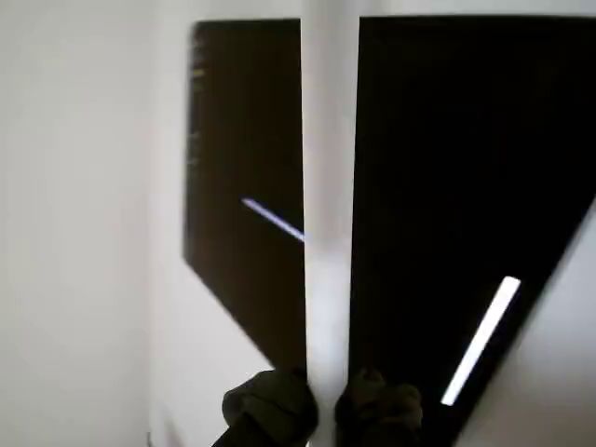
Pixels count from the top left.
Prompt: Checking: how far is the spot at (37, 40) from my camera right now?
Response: Approx. 32.6 centimeters

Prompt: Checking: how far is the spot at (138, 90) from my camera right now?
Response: Approx. 38.7 centimeters

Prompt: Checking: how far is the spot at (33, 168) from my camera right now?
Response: Approx. 37.8 centimeters

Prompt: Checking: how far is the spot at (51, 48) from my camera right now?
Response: Approx. 33.6 centimeters

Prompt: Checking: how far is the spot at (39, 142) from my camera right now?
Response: Approx. 36.9 centimeters

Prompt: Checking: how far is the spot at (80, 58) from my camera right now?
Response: Approx. 35.3 centimeters

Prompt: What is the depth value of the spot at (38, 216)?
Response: Approx. 40.4 centimeters

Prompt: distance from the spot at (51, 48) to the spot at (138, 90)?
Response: Approx. 9.0 centimeters

